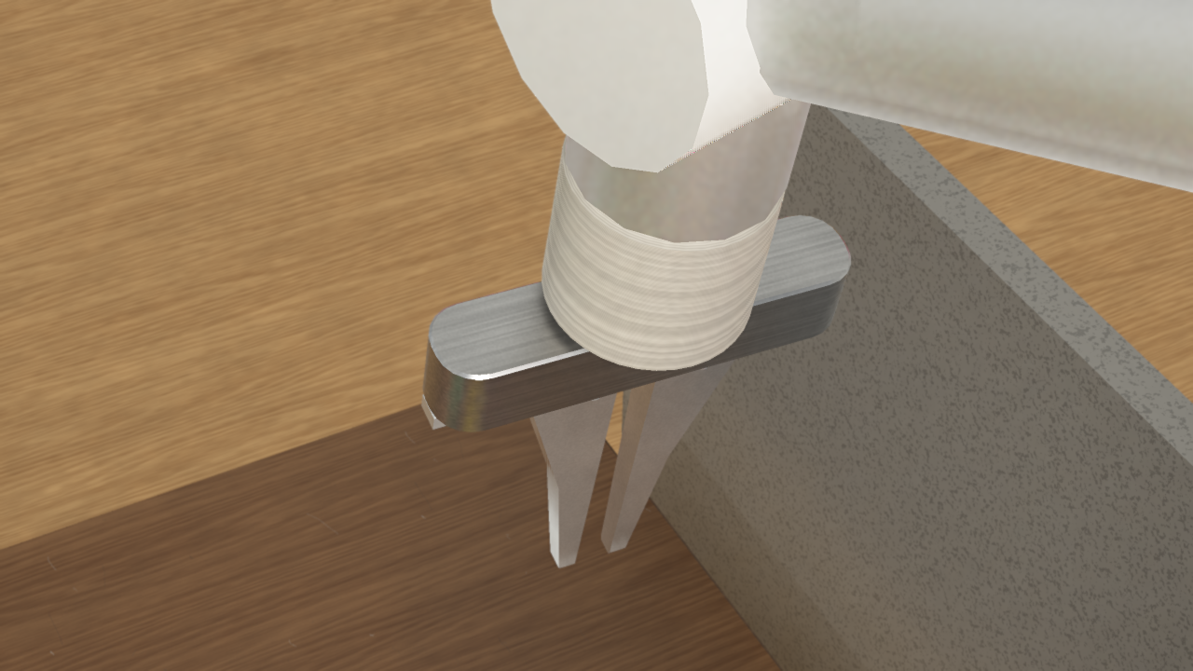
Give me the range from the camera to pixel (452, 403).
621 millimeters

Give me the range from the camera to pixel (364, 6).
2979 millimeters

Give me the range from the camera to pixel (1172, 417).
806 millimeters

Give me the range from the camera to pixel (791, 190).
988 millimeters

